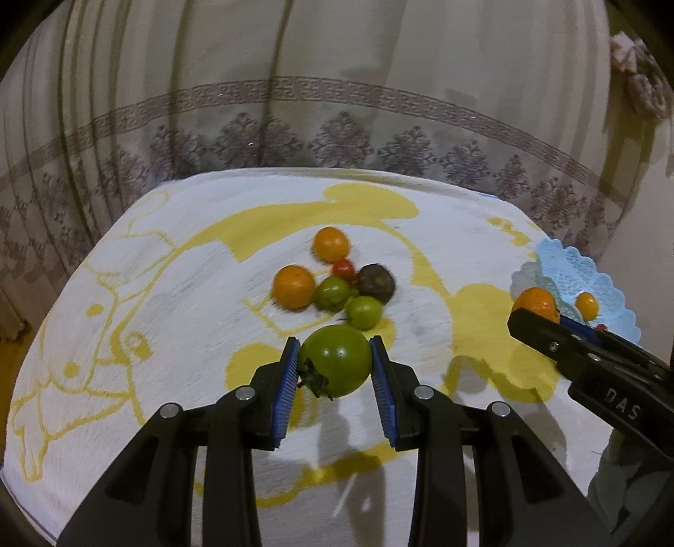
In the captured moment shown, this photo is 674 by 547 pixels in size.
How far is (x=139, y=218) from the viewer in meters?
0.305

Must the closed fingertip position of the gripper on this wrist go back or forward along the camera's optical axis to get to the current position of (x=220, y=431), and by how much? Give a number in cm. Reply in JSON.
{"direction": "back", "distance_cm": 7.4}

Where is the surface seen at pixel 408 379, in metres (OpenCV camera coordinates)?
(0.026, 0.036, 0.084)

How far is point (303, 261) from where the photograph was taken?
275mm

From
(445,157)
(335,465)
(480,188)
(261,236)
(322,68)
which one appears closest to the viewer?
(335,465)

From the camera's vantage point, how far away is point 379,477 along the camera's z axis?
0.130 metres

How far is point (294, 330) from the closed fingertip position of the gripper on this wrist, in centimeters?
8.7

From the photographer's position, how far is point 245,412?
68mm

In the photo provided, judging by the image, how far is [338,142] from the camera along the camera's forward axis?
0.488 metres

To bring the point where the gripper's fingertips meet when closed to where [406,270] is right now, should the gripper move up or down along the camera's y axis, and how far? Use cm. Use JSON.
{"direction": "up", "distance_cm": 4.3}

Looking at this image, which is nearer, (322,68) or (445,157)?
(322,68)

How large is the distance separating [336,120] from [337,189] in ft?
0.565

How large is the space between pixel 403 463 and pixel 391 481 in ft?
0.050

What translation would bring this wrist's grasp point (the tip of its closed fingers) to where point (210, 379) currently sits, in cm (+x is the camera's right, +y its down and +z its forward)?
(-9.0, 4.0, 3.5)

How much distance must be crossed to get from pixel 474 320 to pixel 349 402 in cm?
15.4

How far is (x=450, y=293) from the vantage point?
262mm

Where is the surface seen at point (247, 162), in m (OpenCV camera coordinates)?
(-0.184, -0.246, 0.493)

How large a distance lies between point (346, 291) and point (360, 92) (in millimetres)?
420

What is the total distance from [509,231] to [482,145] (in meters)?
0.269

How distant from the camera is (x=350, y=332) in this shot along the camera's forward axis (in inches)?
4.31

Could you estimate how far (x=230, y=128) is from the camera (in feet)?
1.412

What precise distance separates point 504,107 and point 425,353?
0.594 metres

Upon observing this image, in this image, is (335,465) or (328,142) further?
(328,142)

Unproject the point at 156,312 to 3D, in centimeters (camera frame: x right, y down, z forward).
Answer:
(-16.2, 3.1, 19.7)

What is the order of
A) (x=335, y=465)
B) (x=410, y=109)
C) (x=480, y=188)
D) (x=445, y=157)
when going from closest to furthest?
1. (x=335, y=465)
2. (x=410, y=109)
3. (x=445, y=157)
4. (x=480, y=188)

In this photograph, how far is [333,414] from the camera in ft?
0.533

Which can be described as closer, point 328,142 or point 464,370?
point 464,370
